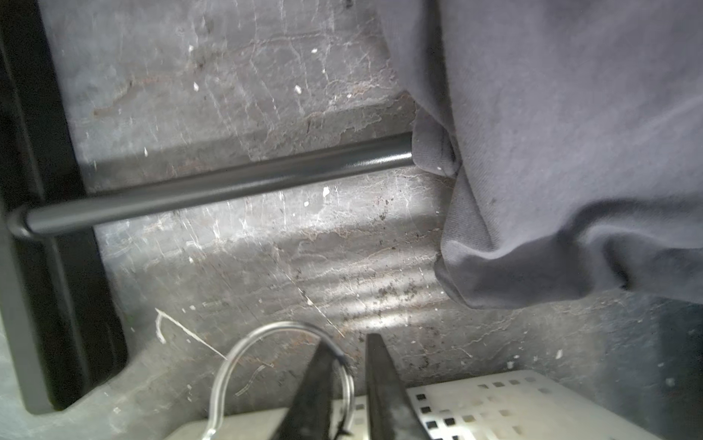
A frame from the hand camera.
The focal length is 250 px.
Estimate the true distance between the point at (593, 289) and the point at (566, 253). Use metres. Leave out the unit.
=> 0.027
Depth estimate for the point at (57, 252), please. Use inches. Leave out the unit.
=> 6.5
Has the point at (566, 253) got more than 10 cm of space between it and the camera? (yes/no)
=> yes
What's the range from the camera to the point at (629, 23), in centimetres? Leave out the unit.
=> 7.3
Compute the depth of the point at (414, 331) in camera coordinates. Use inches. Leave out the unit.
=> 7.5
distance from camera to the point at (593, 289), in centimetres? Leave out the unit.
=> 15.4
